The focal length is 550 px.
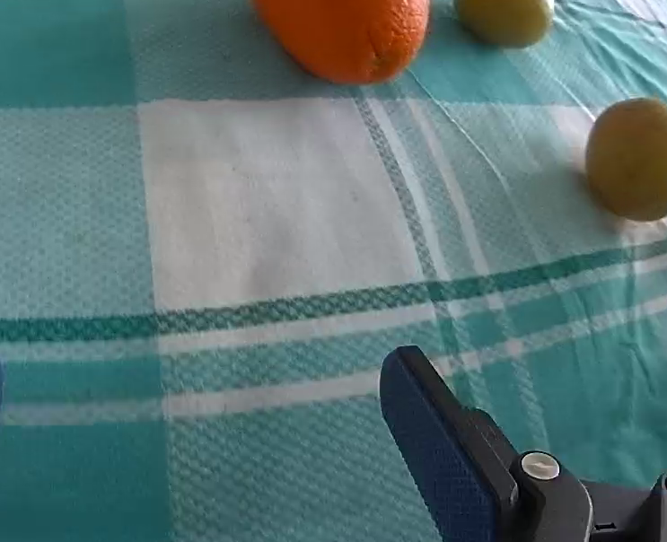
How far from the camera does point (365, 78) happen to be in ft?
0.60

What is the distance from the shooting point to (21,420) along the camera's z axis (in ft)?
0.37

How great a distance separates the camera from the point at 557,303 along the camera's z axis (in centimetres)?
17.8

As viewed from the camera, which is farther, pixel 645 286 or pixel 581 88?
pixel 581 88

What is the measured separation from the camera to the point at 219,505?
11.8cm

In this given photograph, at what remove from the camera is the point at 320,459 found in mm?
130

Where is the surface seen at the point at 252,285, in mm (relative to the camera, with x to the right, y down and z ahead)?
(-22, 4, 148)

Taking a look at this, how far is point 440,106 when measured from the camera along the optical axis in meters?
0.21

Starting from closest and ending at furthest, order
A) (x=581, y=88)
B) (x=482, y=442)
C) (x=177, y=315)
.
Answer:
(x=482, y=442) < (x=177, y=315) < (x=581, y=88)

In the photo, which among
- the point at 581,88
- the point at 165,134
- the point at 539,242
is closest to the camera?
the point at 165,134

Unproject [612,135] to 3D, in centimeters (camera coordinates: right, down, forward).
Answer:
(11.2, -4.7, 19.4)

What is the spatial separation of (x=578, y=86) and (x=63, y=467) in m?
0.28

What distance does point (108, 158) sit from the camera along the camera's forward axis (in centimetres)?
15.5

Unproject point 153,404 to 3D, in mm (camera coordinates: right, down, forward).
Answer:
(-41, 33, 126)

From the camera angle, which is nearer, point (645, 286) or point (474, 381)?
point (474, 381)

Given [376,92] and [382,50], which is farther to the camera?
[376,92]

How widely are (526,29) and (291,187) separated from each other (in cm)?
14.9

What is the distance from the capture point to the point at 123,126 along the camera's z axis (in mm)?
162

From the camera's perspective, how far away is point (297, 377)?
0.456 feet

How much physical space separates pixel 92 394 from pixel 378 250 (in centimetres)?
9.0

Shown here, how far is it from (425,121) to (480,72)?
5.5cm

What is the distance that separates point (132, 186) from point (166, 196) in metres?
0.01

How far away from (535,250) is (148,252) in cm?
12.8
